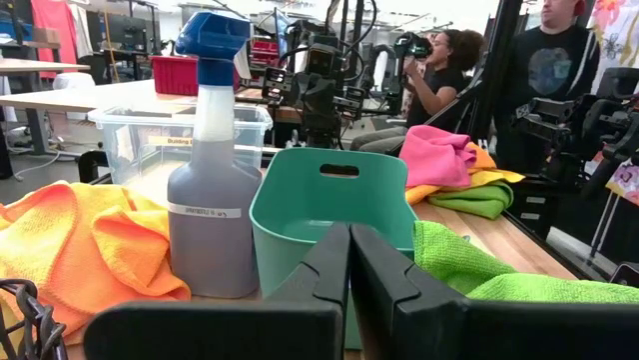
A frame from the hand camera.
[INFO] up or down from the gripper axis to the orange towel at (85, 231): Down.
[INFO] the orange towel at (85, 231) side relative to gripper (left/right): Left.
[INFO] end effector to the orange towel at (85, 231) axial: 18.7 centimeters.
